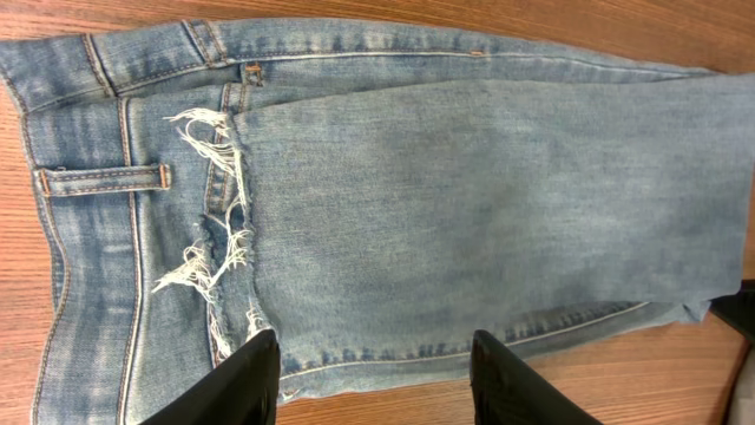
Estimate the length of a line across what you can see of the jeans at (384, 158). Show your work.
Physical size ≈ 24.3 cm
Edges: (372, 23), (405, 384)
Size in the image = √((405 - 372)² + (384 - 23)²) = 363 px
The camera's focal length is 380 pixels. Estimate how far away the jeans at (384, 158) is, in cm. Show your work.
Depth = focal length × physical size / size in the image = 380 × 24.3 / 363 = 25.4 cm
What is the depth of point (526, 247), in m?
0.291
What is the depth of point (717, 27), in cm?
31.1
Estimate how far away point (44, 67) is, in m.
0.184
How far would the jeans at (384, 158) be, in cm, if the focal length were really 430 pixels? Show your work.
Depth = focal length × physical size / size in the image = 430 × 24.3 / 363 = 28.8 cm
